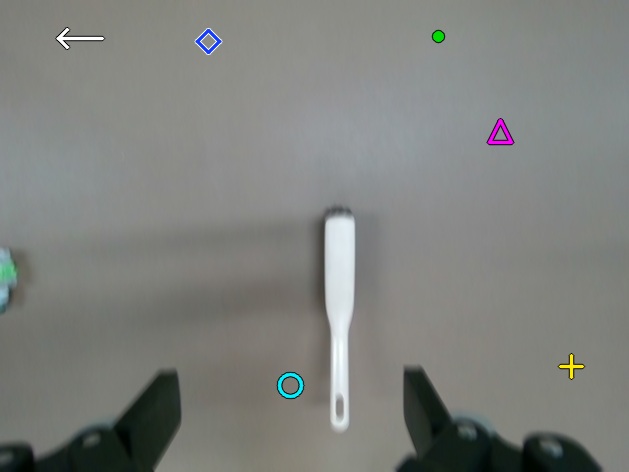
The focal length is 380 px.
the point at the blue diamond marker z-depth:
49.1 cm.
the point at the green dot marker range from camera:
49.1 cm.
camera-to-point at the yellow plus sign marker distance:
56.8 cm.
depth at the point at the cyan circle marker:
57.3 cm.
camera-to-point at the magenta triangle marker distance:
51.2 cm.
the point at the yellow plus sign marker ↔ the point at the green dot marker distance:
51.4 cm.
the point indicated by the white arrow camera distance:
49.0 cm.
